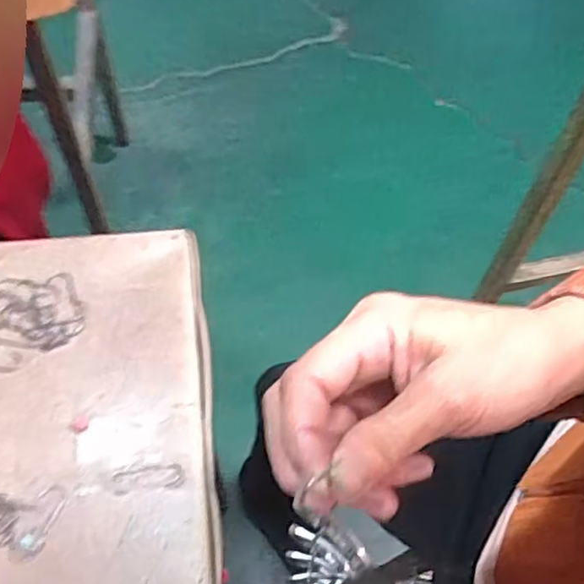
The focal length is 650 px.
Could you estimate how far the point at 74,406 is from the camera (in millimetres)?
400

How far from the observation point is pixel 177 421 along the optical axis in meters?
0.394

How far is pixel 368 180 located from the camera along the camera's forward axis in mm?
1693

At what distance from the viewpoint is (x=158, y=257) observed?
1.506 ft

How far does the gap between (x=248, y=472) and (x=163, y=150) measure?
33.25 inches

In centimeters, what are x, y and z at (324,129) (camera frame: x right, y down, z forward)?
(8.5, -41.7, 177.4)

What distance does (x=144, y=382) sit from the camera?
40.9cm

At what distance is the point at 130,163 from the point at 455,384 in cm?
144.9

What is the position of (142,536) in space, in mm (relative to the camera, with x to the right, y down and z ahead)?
(-86, 139, 358)

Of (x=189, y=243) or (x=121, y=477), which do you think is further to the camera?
(x=189, y=243)

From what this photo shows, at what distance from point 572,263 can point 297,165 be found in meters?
0.796

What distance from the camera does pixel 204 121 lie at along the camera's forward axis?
66.12 inches

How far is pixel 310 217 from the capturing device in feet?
5.086

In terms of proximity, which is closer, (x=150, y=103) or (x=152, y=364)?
(x=152, y=364)

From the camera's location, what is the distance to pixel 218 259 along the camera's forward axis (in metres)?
1.424

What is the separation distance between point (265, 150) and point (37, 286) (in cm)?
129.1

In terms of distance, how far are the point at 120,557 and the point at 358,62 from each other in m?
1.773

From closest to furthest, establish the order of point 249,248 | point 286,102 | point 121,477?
point 121,477 → point 249,248 → point 286,102

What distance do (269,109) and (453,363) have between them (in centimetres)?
161.9

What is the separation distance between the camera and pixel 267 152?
168.2cm

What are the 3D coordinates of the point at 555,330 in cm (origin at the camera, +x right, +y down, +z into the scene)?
(9.8, 1.5, 23.8)

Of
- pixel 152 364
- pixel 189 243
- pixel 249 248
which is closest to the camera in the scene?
pixel 152 364
